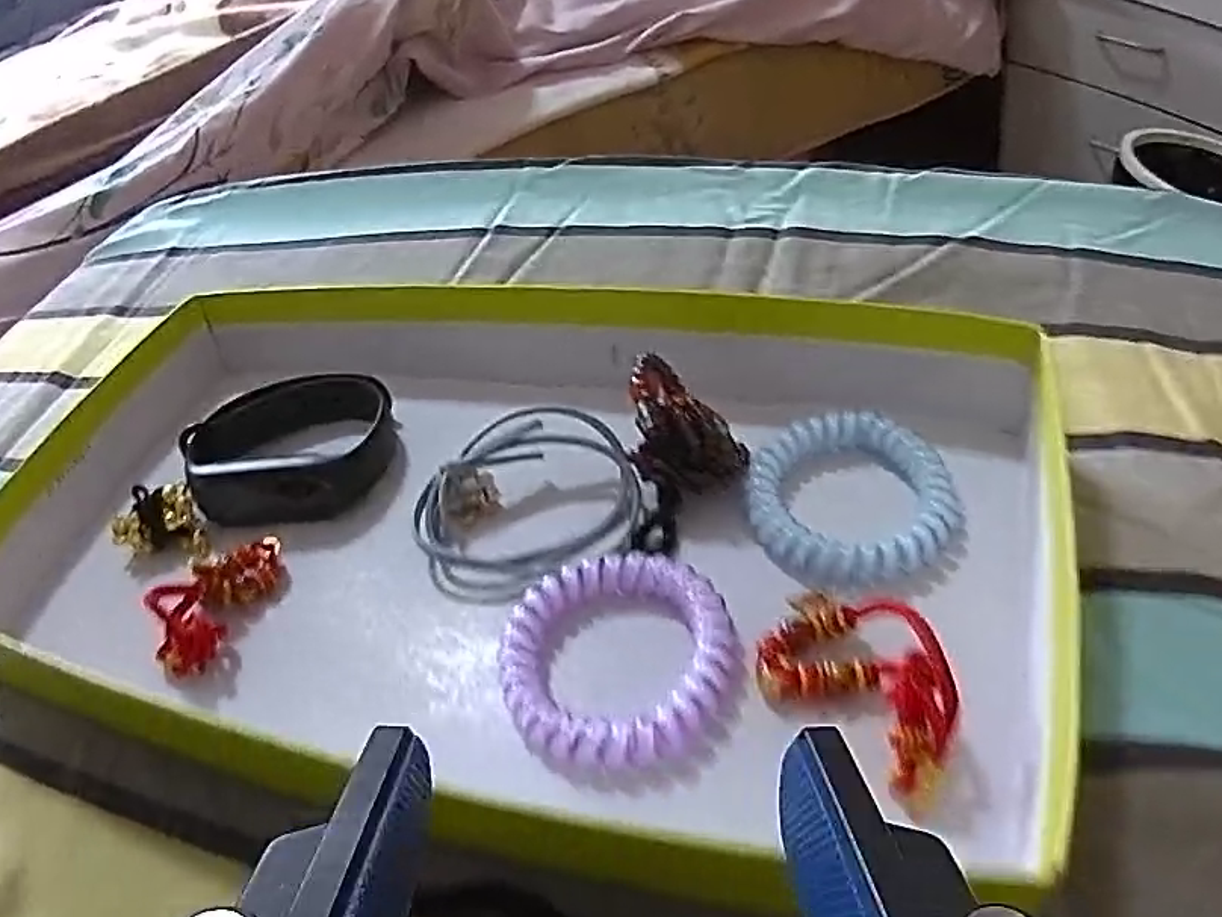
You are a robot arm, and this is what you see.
Which one is farther, camera-wise: the blue coil @ (828,565) or the white nightstand @ (1163,5)?
Answer:
the white nightstand
Confirm or deny: the purple coil @ (676,730) is wider than 21 mm.
Answer:
yes
